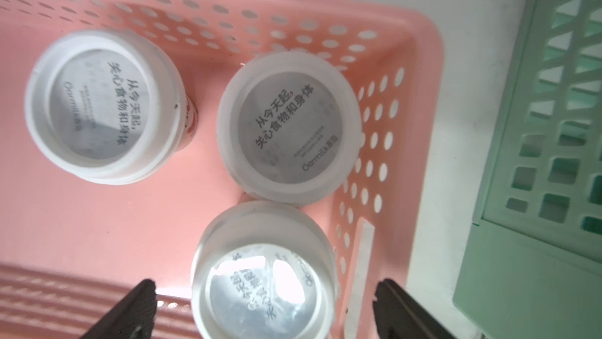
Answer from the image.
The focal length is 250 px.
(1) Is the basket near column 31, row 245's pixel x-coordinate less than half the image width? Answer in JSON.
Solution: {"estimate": "yes"}
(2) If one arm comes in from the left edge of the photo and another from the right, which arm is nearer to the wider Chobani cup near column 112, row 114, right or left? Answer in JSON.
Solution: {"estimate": "left"}
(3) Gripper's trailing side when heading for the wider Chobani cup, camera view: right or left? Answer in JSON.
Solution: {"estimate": "right"}
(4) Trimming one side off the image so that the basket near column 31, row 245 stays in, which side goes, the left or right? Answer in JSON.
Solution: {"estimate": "right"}
